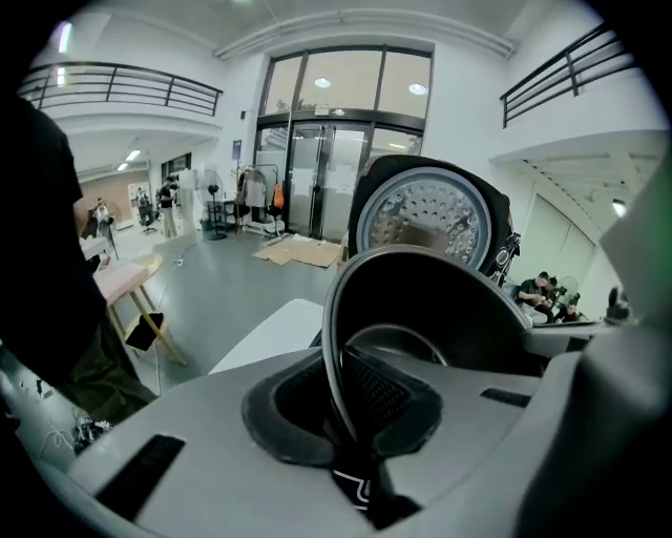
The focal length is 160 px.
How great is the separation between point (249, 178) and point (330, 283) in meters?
2.667

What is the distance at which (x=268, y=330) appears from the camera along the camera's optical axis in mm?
431

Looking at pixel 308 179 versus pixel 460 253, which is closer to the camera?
pixel 460 253

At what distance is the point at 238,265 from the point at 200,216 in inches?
102.76

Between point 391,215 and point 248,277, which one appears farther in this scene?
point 248,277

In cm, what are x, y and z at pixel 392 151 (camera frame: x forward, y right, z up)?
(236.5, 97.8, 207.1)

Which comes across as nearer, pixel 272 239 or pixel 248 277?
pixel 248 277

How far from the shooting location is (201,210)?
3095 millimetres

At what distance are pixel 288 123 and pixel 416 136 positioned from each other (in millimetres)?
2491

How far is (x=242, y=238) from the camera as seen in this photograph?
3009mm

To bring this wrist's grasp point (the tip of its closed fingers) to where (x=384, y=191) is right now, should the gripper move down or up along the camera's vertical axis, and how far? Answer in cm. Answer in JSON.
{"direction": "up", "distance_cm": 16.8}

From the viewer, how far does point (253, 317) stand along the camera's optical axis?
1386 millimetres

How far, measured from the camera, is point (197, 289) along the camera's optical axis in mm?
1506

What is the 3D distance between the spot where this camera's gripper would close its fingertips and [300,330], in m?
0.395

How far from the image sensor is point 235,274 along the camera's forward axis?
1.905 meters

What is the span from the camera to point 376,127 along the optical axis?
7.364 feet

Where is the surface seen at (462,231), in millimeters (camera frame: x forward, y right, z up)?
(220, 208, 61)

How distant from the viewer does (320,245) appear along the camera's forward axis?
10.415 ft

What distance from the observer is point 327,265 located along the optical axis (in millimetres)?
2504

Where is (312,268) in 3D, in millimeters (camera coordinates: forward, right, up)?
(2360, -373, -6)

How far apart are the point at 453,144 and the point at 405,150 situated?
0.811 meters

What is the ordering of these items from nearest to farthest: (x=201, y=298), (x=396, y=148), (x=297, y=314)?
(x=297, y=314)
(x=201, y=298)
(x=396, y=148)

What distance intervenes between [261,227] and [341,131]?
2534 mm

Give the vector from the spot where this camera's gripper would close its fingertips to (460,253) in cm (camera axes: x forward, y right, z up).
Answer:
(12.8, 20.9, 7.9)

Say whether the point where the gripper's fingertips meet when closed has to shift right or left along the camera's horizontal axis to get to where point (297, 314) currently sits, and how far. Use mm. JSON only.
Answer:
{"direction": "left", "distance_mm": 141}

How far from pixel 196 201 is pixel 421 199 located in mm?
4862

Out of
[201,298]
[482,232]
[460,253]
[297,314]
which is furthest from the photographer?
[201,298]
